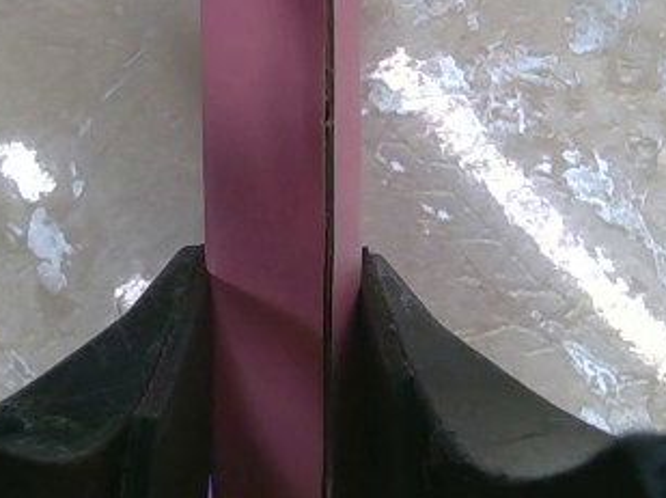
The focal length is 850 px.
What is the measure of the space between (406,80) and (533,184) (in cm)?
4.1

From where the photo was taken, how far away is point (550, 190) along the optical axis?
0.698 feet

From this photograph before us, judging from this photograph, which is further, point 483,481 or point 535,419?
point 535,419

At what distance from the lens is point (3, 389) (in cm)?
21.5

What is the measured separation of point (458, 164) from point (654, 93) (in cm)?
5.2

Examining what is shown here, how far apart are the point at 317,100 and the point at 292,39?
0.033 ft

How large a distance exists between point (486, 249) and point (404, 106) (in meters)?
0.041

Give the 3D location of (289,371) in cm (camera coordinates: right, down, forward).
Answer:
(-0.7, 1.8, 12.9)

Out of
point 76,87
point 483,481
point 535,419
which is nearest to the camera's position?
point 483,481

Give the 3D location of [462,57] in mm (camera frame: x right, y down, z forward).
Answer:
(32, -48, 210)

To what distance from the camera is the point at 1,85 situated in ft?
0.684

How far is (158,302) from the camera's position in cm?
11.5

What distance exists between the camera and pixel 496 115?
211 millimetres

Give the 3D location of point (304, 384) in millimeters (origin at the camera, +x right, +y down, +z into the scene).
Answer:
(-4, 20, 128)

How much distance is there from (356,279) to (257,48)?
0.039m

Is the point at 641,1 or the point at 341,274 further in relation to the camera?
the point at 641,1

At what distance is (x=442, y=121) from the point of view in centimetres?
21.1

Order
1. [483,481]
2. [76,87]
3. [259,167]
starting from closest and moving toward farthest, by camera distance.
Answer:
1. [483,481]
2. [259,167]
3. [76,87]

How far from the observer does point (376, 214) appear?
0.213m

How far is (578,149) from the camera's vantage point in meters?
0.212

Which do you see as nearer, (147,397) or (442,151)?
(147,397)

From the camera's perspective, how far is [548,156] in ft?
0.696

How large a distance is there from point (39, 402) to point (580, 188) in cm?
16.2
